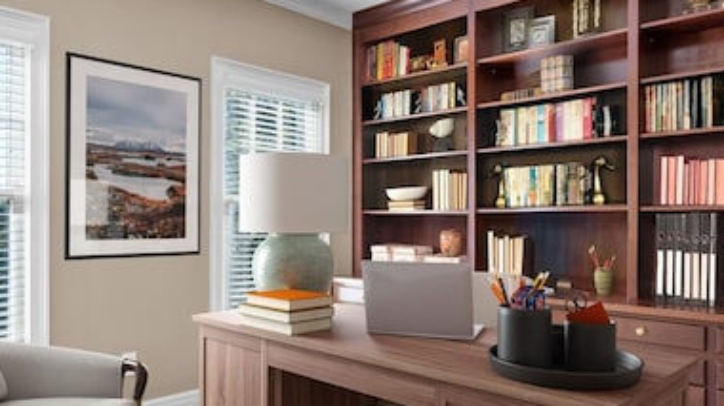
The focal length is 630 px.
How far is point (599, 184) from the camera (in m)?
3.713
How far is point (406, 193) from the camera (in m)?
4.545
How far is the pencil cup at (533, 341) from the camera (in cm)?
155.0
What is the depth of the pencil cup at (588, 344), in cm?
148.9
